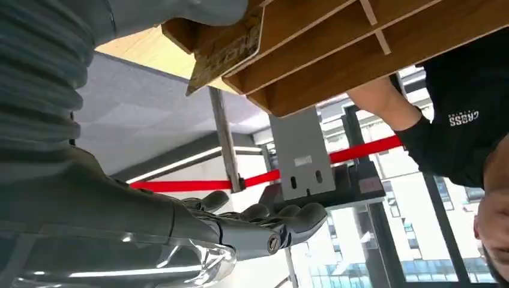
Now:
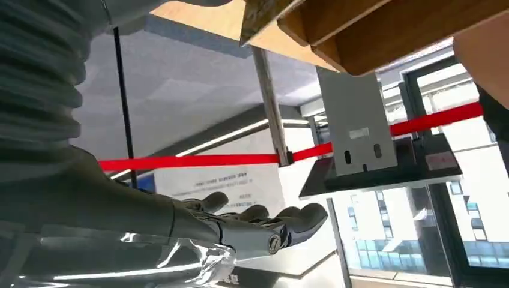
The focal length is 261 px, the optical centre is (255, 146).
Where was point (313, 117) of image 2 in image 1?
[265, 145]
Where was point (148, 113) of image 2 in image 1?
[95, 137]
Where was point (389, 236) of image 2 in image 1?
[339, 260]
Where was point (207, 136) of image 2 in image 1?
[158, 163]
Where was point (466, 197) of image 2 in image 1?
[403, 219]
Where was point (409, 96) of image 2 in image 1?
[350, 128]
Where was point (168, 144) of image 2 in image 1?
[118, 170]
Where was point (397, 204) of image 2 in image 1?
[345, 228]
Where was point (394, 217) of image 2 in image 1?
[342, 241]
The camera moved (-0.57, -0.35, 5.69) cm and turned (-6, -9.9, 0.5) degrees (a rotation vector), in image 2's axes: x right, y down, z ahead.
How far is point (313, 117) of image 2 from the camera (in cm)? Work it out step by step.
Same point in image 1: (265, 145)
Lens distortion: small
Corrected for the turn = (265, 145) rotated by (6, 9.9, -0.5) degrees = (311, 117)
Parallax in x = 311 - 313 = -2 px, too small to triangulate
Estimated depth ≈ 399.6 cm
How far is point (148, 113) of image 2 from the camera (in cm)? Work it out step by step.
Same point in image 1: (95, 137)
Lens distortion: small
Corrected for the turn = (95, 137) rotated by (6, 9.9, -0.5) degrees = (150, 112)
Parallax in x = 150 - 148 = 2 px, too small to triangulate
Estimated depth ≈ 287.9 cm
